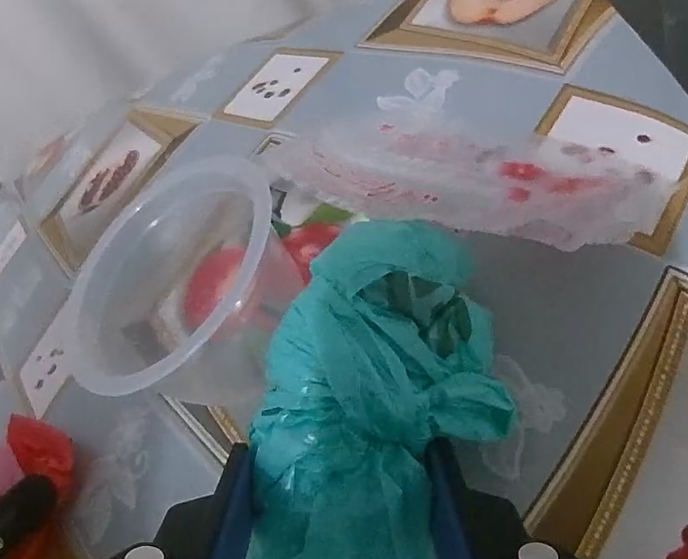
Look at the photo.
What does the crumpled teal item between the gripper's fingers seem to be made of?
It seems to be made of thin, flexible plastic.
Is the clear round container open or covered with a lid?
The clear round container is open, with no lid on it.
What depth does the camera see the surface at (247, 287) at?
Roughly 13.4 centimeters.
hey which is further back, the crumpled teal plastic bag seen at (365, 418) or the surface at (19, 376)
The surface at (19, 376).
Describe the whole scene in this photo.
A gripper is positioned around a crumpled teal plastic bag above a table with a patterned blue-grey covering that has pictures of fruit in frames. A clear round container lies beside the bag, and a whitish translucent piece of plastic with red marks is behind it. Something red and crumpled shows at the lower left.
